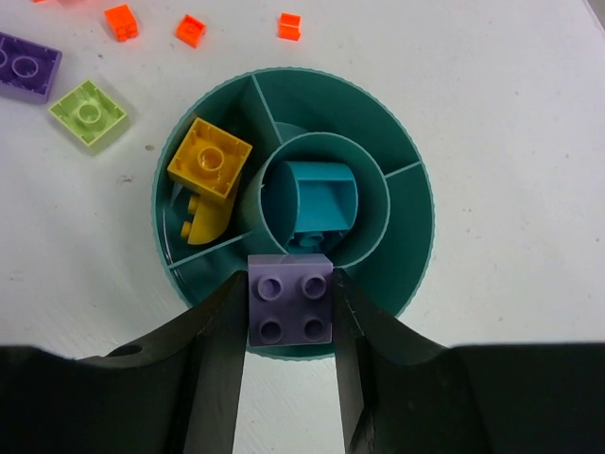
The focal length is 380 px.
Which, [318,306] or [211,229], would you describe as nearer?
[318,306]

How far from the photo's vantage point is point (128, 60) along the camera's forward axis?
259 millimetres

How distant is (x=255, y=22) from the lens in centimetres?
29.2

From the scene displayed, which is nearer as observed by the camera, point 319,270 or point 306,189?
point 319,270

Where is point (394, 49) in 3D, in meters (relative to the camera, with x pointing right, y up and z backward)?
(0.080, 0.160, -0.330)

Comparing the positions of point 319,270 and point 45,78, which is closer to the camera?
point 319,270

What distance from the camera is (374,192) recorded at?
179mm

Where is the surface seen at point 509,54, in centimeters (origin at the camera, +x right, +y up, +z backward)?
(20.9, 17.8, -37.5)

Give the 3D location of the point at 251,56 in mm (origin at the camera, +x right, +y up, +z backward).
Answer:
(-41, 134, -288)

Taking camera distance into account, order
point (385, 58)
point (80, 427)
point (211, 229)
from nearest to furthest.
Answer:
point (80, 427) < point (211, 229) < point (385, 58)

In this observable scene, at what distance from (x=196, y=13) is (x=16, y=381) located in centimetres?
30.6

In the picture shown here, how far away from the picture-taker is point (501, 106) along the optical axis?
364 millimetres

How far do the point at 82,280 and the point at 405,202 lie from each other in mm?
208

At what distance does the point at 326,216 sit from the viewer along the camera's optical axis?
179 mm

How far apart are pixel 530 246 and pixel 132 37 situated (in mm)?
383

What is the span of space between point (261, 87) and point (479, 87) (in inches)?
10.07

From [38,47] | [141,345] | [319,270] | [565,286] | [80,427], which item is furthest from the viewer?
[565,286]

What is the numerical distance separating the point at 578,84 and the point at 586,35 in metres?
0.065

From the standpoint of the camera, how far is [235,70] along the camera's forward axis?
282mm

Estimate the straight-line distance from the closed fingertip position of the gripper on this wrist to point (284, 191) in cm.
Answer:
4.6

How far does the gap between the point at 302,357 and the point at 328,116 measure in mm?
148

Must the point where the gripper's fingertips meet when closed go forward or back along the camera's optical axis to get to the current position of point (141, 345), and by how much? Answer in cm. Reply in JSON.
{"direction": "back", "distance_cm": 7.2}

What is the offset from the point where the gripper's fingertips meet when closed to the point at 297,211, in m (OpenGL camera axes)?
(0.002, 0.027, -0.019)

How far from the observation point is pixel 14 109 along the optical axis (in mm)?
234

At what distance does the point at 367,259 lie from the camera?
0.241 m

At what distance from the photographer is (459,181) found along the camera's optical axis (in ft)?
1.106

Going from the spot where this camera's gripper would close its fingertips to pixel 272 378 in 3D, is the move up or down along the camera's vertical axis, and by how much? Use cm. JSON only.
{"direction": "down", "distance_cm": 8.7}
